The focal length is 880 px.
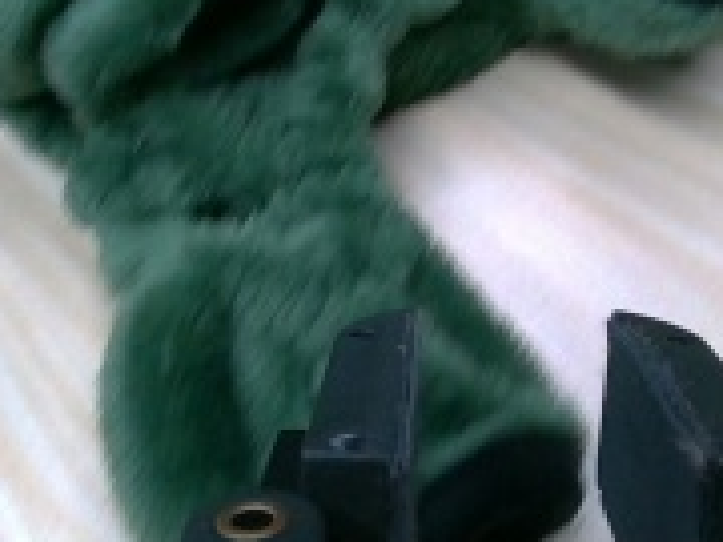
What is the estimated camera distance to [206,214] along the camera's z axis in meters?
0.17

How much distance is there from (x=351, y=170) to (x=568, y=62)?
7.2 centimetres

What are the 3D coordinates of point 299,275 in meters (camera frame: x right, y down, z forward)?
(-0.010, 0.001, 0.148)

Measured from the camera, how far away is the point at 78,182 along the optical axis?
17.8 centimetres

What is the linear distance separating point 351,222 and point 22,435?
0.07 metres

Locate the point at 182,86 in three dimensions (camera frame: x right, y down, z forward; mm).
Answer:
(-34, -36, 174)

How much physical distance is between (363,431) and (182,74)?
0.12m

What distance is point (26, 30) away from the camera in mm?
170

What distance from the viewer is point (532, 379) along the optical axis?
13.5 centimetres

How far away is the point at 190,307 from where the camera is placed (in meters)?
0.14

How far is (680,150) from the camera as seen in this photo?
18.2 centimetres

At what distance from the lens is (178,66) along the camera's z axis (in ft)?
0.57

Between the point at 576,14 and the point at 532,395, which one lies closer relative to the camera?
the point at 532,395

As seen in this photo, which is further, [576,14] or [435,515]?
[576,14]

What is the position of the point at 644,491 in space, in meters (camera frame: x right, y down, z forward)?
(0.027, 0.021, 0.081)

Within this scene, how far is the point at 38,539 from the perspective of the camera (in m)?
0.15

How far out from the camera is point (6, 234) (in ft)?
0.63

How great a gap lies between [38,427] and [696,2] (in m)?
0.14

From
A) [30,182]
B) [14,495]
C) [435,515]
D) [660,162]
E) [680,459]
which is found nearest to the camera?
[680,459]

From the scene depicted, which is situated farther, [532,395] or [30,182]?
[30,182]

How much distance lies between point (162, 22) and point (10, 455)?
84mm

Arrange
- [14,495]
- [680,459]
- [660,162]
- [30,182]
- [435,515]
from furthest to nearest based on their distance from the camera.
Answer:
[30,182]
[660,162]
[14,495]
[435,515]
[680,459]
